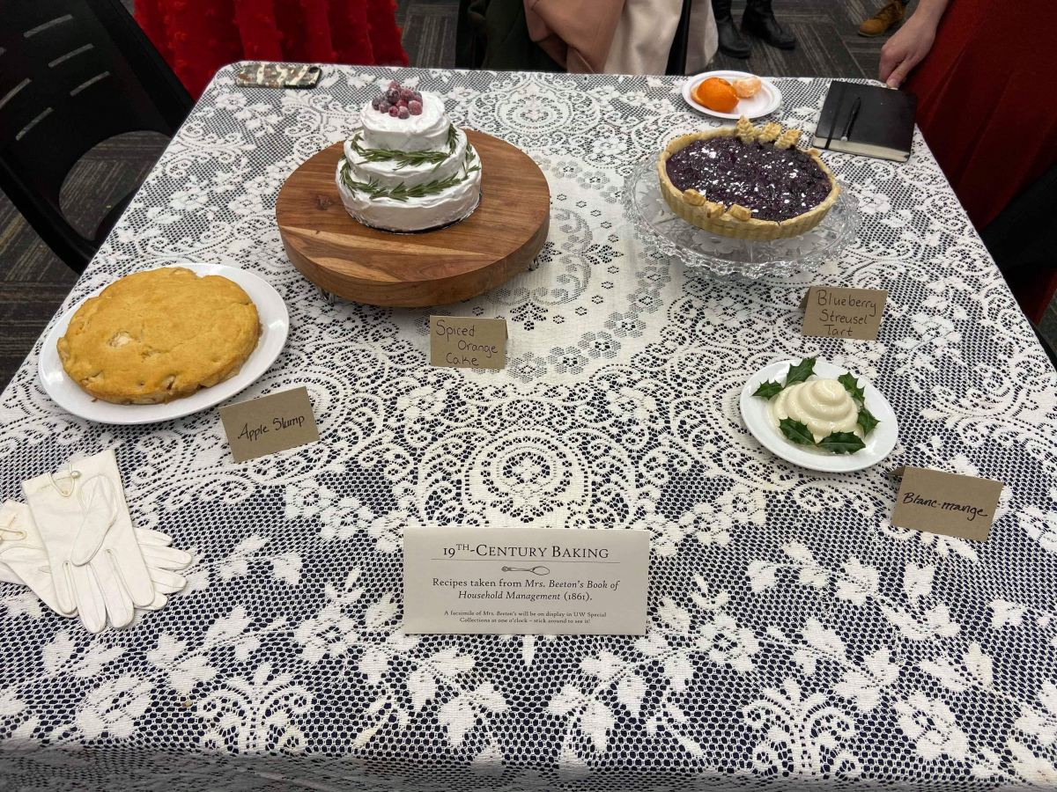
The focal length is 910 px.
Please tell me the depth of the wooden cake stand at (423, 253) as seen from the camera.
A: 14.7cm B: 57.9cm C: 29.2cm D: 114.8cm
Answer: D: 114.8cm
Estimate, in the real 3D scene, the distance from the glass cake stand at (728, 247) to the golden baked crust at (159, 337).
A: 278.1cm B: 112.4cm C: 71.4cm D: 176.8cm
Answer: C: 71.4cm
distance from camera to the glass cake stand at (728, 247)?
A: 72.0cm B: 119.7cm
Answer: B: 119.7cm
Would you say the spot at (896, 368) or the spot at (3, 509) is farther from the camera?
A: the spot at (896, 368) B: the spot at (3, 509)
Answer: A: the spot at (896, 368)
